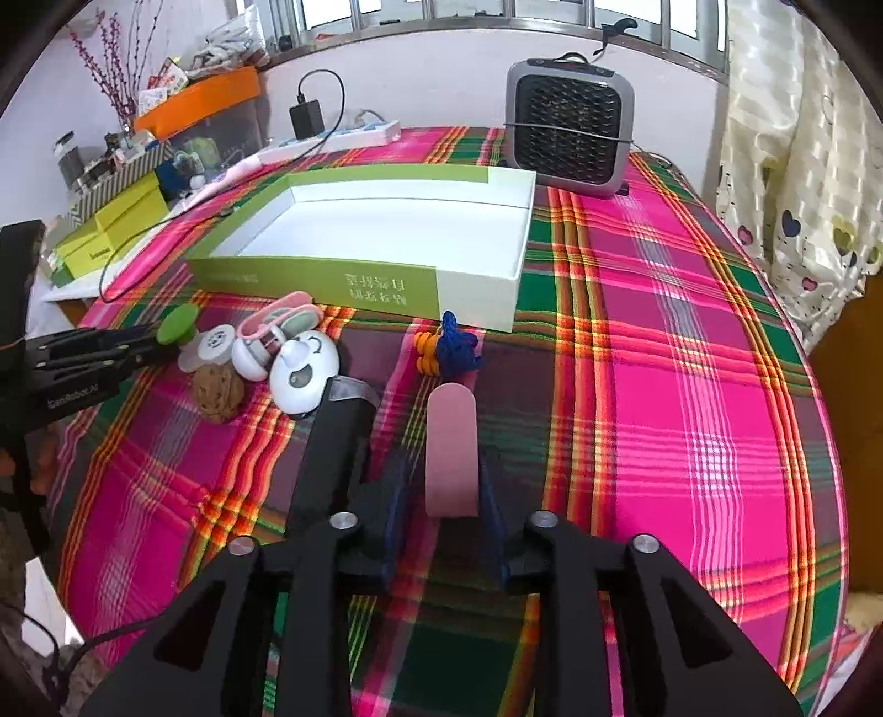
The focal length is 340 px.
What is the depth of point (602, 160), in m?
0.230
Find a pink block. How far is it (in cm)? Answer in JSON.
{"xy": [452, 432], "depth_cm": 10.9}
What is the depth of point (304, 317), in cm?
17.1
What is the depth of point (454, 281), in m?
0.152
